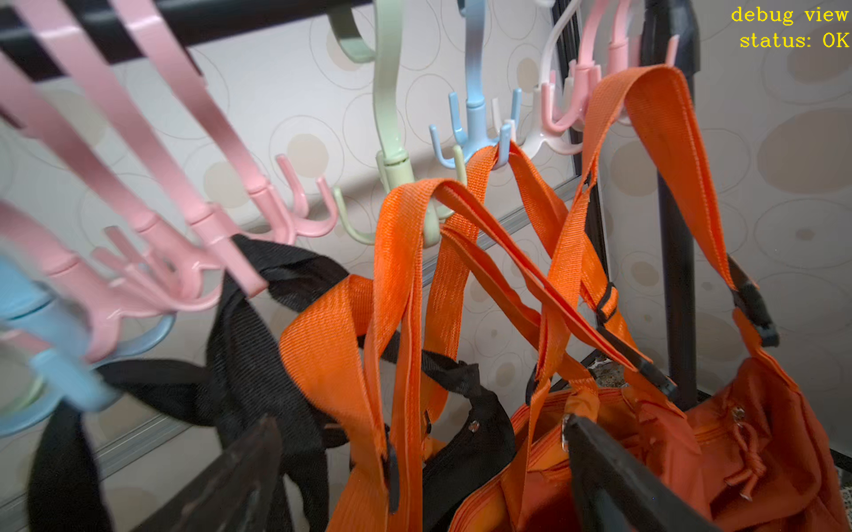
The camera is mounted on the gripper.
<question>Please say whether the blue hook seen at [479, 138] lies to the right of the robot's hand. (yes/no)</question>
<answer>Yes.</answer>
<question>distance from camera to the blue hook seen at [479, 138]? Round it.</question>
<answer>About 19 cm.</answer>
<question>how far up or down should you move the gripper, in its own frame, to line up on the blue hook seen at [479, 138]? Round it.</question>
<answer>Up: 7 cm.</answer>
